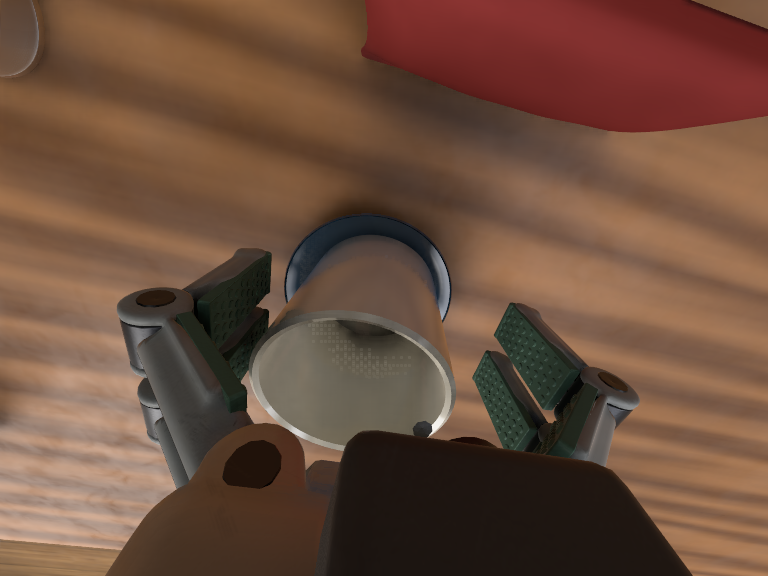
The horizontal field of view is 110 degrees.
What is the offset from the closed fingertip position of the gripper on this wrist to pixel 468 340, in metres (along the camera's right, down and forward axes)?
(0.067, 0.025, 0.079)

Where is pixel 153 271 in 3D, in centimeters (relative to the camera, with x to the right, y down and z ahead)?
(-15.9, -1.1, 18.5)

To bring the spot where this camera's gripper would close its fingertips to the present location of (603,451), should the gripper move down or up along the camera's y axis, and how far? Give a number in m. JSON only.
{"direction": "down", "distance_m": 0.025}

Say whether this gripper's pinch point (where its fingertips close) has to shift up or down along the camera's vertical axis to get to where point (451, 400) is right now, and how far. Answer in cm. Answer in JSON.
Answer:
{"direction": "down", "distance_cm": 2.7}

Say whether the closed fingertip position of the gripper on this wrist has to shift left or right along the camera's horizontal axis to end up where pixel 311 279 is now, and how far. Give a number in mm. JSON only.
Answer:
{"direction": "left", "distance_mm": 33}

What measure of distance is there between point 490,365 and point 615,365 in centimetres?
17.0

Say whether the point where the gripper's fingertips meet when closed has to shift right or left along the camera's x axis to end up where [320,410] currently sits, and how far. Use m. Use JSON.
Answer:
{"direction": "left", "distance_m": 0.033}

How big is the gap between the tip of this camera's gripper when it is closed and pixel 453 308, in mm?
83

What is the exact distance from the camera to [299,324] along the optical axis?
0.303ft

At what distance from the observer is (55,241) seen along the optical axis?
17.6 cm

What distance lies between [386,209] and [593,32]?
11.5 cm

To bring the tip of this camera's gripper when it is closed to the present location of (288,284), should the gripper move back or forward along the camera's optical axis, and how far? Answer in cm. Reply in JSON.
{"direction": "forward", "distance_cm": 3.8}

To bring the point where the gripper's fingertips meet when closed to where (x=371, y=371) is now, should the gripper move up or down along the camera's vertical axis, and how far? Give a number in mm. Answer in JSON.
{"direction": "down", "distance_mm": 35}

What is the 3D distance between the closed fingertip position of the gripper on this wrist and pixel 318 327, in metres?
0.06

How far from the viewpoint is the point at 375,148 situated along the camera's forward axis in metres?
0.15

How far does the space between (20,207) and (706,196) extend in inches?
16.65

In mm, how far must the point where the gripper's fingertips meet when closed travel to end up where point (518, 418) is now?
70

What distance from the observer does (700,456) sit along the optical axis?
0.28 metres

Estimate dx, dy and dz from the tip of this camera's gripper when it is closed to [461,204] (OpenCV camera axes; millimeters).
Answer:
(48, -69, 32)

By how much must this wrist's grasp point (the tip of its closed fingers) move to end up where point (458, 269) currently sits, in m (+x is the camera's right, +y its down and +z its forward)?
(0.051, -0.030, 0.051)
